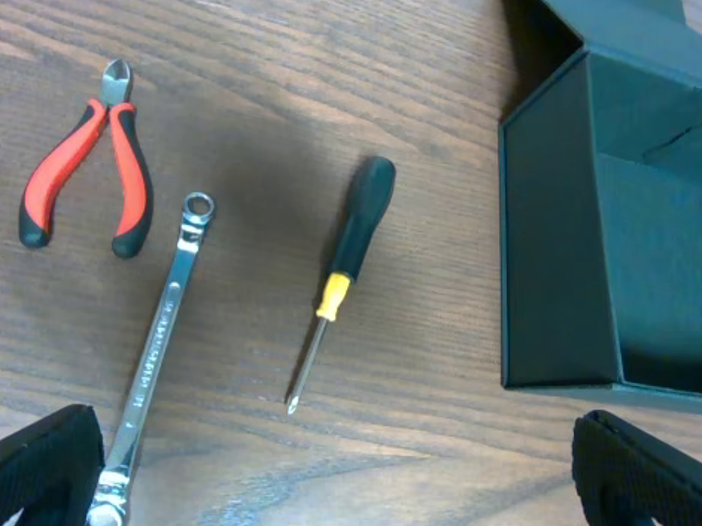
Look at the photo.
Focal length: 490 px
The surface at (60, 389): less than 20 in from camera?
yep
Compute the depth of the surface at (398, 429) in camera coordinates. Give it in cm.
Roughly 25.5 cm from the viewpoint.
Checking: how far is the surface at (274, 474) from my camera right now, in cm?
It's about 23.0 cm away.
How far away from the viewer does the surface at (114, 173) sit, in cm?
I'd estimate 24.5 cm.
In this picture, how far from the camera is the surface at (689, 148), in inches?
Roughly 13.5 in from the viewpoint.
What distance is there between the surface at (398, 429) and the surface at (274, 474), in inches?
2.7 in or so.
